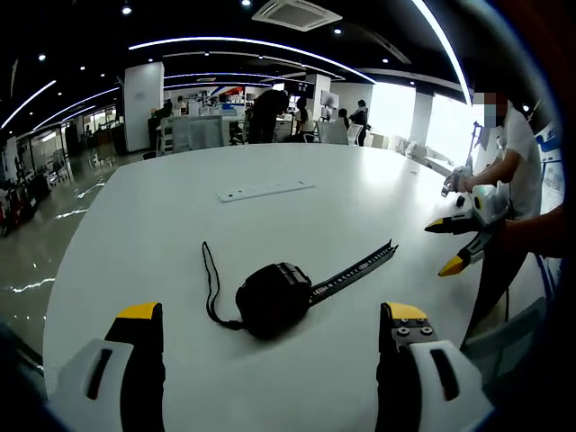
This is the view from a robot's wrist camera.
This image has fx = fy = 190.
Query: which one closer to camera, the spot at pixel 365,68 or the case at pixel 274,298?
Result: case at pixel 274,298
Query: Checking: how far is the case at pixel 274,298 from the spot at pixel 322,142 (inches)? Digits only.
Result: 58.1
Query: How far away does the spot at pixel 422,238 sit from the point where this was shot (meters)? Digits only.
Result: 0.403
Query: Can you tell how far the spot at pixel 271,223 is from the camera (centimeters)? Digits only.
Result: 40.2
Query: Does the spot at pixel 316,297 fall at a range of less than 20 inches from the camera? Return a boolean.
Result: True
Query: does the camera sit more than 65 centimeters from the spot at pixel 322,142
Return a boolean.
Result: True
